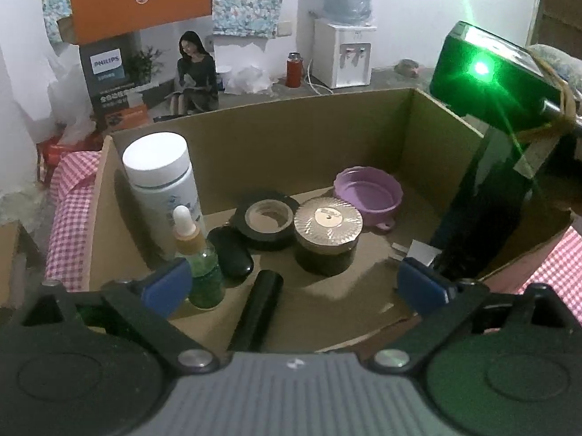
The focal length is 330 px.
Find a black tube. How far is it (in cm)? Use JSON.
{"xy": [258, 311], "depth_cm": 23.0}
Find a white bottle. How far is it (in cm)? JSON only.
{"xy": [160, 183], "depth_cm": 23.0}
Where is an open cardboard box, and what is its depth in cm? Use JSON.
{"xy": [291, 147], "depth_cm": 32.8}
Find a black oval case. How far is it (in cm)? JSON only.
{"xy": [231, 254], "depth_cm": 28.0}
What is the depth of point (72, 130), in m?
1.11
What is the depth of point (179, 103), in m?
1.07
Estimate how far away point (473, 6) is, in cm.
190.9
